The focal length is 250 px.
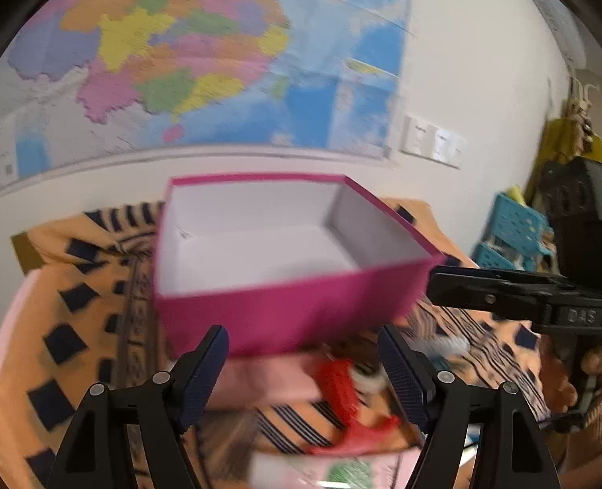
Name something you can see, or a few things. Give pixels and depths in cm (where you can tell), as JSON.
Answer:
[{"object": "pale pink tube", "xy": [270, 385], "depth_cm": 17.8}, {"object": "green label", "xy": [342, 477]}]

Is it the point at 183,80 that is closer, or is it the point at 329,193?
the point at 183,80

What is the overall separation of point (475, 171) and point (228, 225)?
2.357 ft

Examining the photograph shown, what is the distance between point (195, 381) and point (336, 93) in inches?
17.74

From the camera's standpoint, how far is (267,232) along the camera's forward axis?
0.417 meters

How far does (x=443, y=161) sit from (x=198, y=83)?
57.0cm

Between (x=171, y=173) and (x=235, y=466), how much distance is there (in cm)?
40.1

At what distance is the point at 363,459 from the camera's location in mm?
129

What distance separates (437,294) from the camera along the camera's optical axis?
162 millimetres

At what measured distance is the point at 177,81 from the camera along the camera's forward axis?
27.8 centimetres

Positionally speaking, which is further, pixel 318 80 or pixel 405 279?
pixel 318 80

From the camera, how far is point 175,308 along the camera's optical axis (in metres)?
0.145

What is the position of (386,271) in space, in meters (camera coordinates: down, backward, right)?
(0.024, -0.209, 0.076)

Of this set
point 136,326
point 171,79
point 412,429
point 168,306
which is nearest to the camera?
point 168,306

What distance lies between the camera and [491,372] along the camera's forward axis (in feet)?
0.712

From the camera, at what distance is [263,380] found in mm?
180

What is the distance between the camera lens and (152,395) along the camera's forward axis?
5.7cm

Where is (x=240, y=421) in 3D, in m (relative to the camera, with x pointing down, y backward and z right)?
(0.147, -0.162, -0.051)
